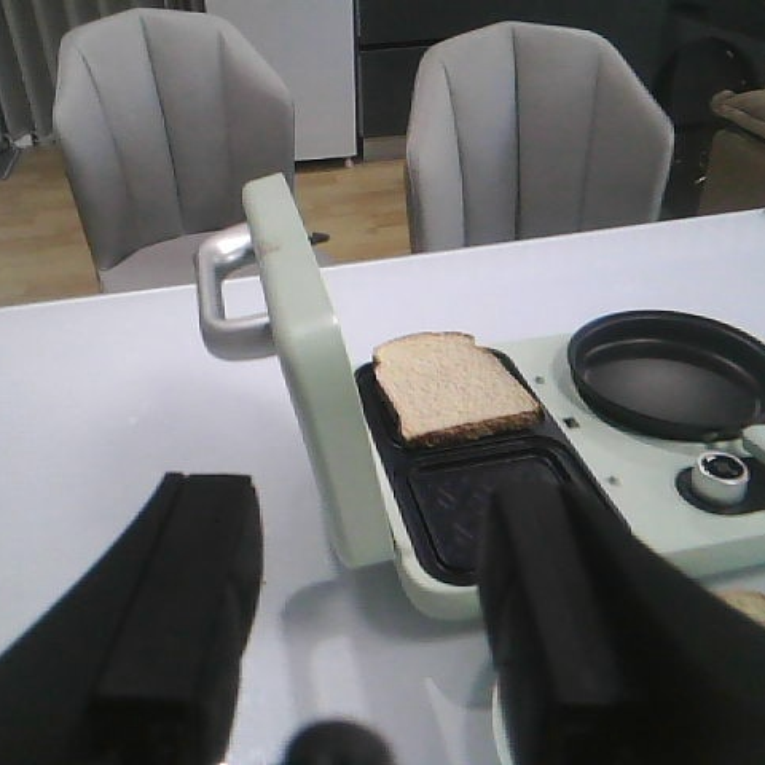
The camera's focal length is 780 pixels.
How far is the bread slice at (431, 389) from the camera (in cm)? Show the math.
True span ≈ 10.1 cm
Opposite edges: (388, 400), (509, 371)
Span in the image = sqrt((509 - 388)^2 + (400 - 371)^2) = 124 px
Depth = focal length * true span / span in the image = 780 * 10.1 / 124 = 63.5 cm
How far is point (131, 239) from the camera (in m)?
1.677
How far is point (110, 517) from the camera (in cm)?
59.9
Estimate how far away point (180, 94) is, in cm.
165.2
